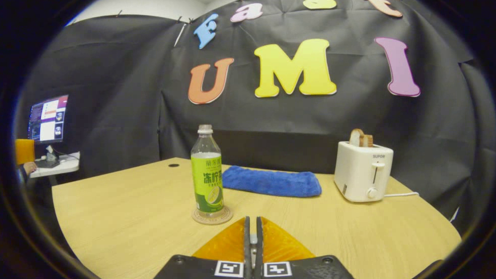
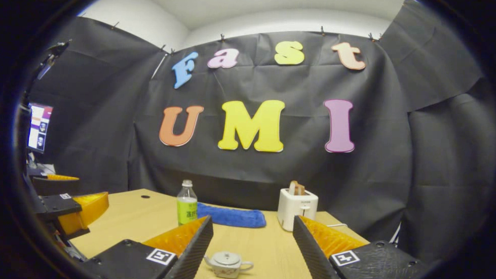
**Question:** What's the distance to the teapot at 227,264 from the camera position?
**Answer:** Depth: 21.8 centimeters.

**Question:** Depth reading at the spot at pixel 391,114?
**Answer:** Looks like 61.8 centimeters.

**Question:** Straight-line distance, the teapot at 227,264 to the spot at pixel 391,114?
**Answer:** Around 102.3 centimeters.

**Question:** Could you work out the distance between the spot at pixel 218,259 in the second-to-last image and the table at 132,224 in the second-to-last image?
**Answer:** That's roughly 28.1 centimeters.

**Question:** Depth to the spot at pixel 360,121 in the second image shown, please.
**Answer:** Somewhere near 69.1 centimeters.

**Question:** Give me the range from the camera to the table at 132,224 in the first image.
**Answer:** The table at 132,224 in the first image sits about 21.6 centimeters away.

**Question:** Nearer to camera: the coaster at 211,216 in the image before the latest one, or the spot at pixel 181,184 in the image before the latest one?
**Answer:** The coaster at 211,216 in the image before the latest one, by the look of it.

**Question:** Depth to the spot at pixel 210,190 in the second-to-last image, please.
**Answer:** It's roughly 28.6 centimeters from the lens.

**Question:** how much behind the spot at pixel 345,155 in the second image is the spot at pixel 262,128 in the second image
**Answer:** Close to 17.0 centimeters.

